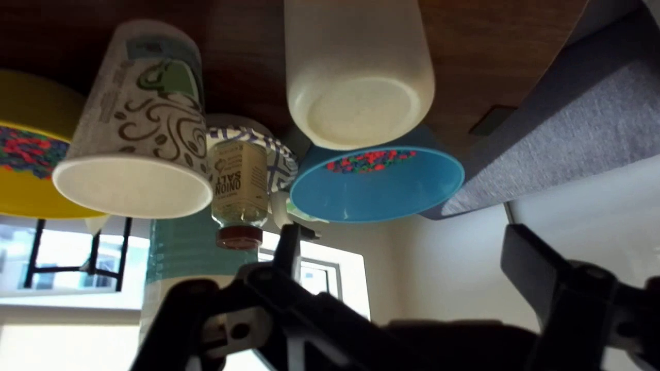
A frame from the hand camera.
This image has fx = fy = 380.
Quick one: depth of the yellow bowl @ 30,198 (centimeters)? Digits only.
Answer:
39.1
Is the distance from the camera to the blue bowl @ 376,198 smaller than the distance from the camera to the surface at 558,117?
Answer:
yep
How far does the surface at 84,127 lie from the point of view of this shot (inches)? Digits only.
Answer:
8.6
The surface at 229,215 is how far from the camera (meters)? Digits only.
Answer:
0.361
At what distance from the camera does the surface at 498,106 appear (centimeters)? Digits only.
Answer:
38.0
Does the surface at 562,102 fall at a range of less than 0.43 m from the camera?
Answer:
nope
